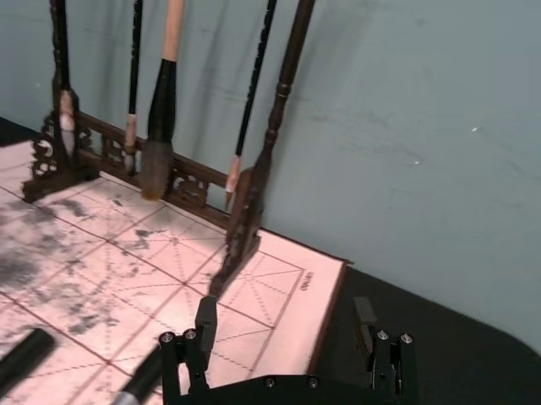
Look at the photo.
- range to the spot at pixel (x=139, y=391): 22.4 cm
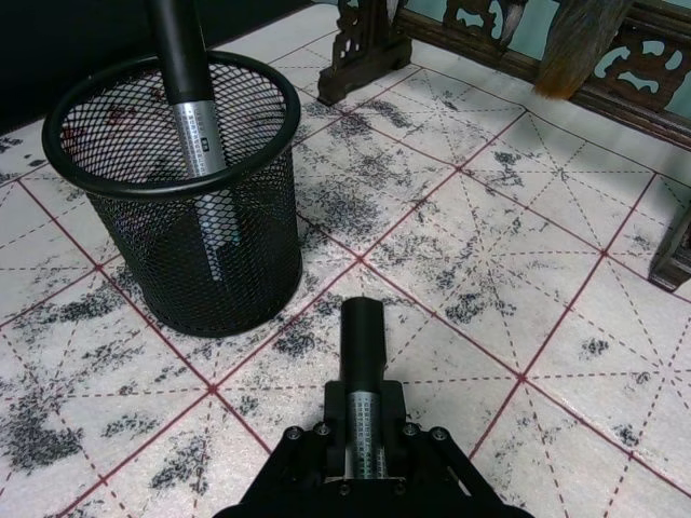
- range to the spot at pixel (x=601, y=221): 25.5 cm
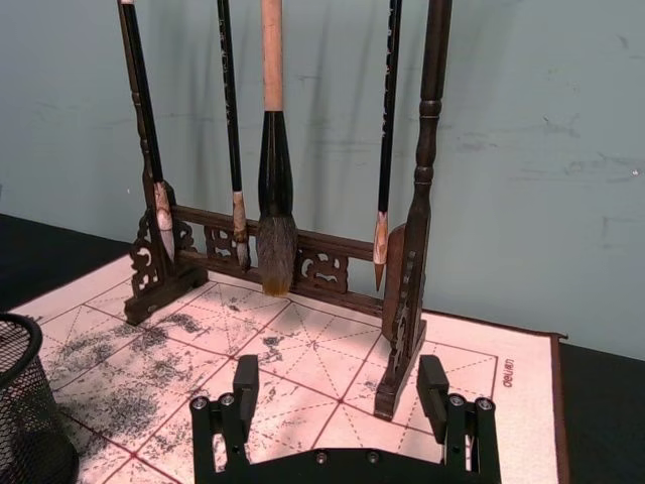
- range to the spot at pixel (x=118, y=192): 53.1 cm
